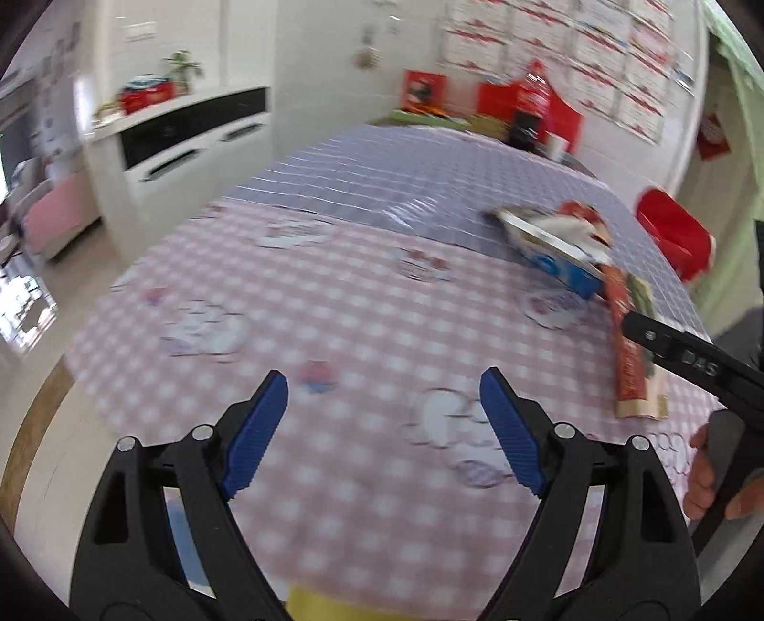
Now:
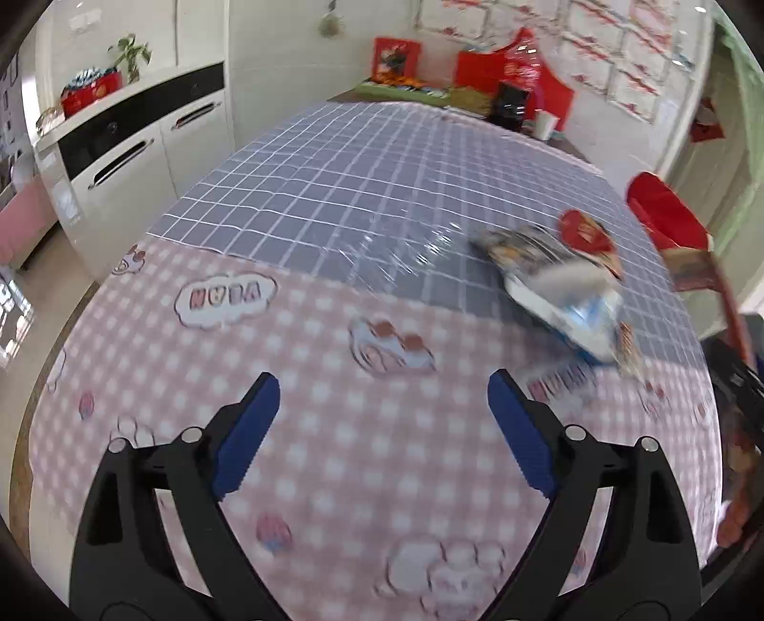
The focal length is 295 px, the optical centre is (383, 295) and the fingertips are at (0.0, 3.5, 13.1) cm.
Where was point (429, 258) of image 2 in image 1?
[452, 221]
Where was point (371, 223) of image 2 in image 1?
[404, 199]
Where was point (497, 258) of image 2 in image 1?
[503, 216]
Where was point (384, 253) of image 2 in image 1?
[416, 216]
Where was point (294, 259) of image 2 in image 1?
[347, 215]
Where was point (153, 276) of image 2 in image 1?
[231, 220]
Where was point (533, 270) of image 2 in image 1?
[527, 220]
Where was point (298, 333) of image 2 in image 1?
[352, 253]
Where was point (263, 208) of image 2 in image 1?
[319, 186]
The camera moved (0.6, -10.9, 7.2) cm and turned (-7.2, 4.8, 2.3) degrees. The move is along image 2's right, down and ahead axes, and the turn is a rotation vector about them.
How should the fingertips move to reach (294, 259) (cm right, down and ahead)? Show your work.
In image 1: (347, 215)
Lens distortion: small
Corrected for the turn = (347, 215) rotated by (7.2, -4.8, -2.3) degrees = (315, 174)
Disparity in y = 174 − 259 = -85 px
Pixels from centre = 174 − 295 = -121 px
Depth = (focal length × move down − pixels from centre × move ahead) / disparity = (295 × (-10.9) − (-121) × 7.2) / (-85) = (-3215.5 − (-871.2)) / (-85) = -2344.3 / (-85) = 27.6 cm
Right of the camera ≈ -8.6 cm
Down from the camera ≈ -3.4 cm
Offset = (right, down, depth) − fingertips = (-8.6, -3.4, 27.6) − (0.0, 3.5, 13.1) = (-8.6, -6.9, 14.5) cm
Between the fingers? no
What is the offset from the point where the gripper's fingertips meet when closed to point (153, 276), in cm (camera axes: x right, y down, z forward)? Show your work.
In image 1: (231, 220)
Lens distortion: too large to triangulate
Depth ≈ 23.2 cm
Right of the camera ≈ -23.4 cm
Down from the camera ≈ -1.9 cm
Offset = (right, down, depth) − fingertips = (-23.4, -1.9, 23.2) − (0.0, 3.5, 13.1) = (-23.4, -5.4, 10.1) cm
Between the fingers? no
